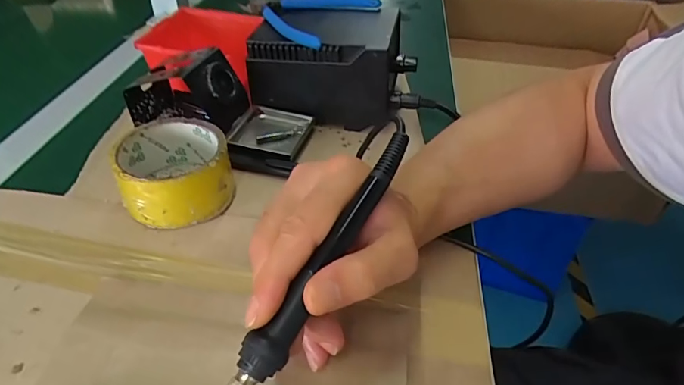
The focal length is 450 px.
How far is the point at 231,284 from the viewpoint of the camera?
31.0 cm

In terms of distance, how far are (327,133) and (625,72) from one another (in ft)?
0.850

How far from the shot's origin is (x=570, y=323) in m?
1.210

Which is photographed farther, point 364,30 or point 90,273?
point 364,30

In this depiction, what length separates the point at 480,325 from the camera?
0.973ft

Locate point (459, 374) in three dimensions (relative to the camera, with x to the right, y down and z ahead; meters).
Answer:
(0.070, 0.108, 0.270)

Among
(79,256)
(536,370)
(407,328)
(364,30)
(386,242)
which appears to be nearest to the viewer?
(386,242)

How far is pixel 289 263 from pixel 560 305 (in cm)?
122.7

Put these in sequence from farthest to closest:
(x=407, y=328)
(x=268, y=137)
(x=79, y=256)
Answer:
(x=268, y=137), (x=79, y=256), (x=407, y=328)

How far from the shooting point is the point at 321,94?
0.442 m

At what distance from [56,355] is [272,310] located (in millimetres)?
154

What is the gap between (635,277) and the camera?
1.126m

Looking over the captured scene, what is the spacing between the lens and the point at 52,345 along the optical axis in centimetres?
27.0

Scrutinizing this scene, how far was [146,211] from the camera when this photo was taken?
335mm

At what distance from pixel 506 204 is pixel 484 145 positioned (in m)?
0.055

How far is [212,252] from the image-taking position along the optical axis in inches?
12.97

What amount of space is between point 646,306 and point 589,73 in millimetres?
1008

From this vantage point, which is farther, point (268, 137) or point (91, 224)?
point (268, 137)

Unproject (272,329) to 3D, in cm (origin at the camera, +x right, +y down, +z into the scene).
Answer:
(-3.2, 6.3, 20.8)

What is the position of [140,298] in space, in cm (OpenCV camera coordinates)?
(-13.2, 6.9, 29.7)

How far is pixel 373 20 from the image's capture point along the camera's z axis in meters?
0.492

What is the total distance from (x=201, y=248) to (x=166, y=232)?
35mm

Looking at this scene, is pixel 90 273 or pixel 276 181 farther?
pixel 276 181
